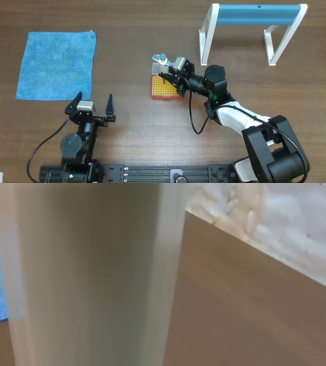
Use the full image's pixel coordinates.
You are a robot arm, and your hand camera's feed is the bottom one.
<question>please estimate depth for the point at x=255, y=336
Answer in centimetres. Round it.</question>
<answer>About 43 cm from the camera.</answer>
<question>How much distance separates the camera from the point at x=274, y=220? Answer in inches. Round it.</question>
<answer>Roughly 24 in.</answer>
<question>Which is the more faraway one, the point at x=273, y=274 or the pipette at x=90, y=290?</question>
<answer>I'd go with the point at x=273, y=274.</answer>
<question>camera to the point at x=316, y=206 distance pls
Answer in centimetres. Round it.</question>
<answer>Its depth is about 55 cm.</answer>
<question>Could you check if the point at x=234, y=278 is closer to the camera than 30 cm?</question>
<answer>no</answer>
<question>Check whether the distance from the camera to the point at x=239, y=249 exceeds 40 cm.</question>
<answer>yes</answer>
